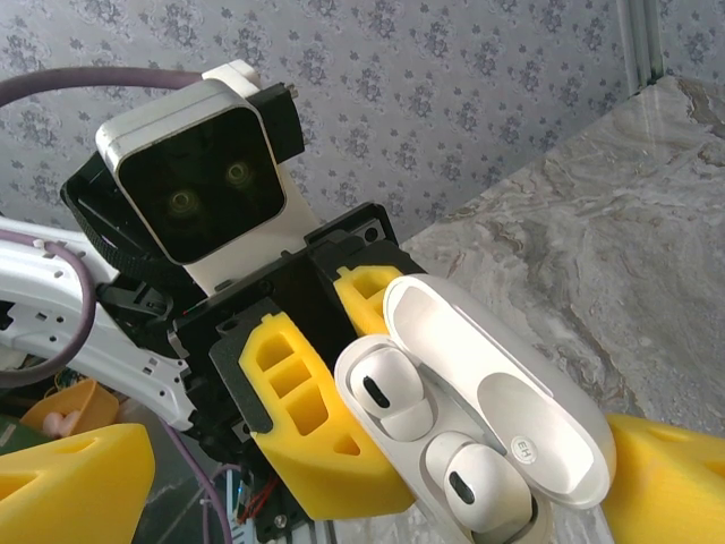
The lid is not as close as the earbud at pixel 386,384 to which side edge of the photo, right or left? Left
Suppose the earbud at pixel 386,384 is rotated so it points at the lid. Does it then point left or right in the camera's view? Right
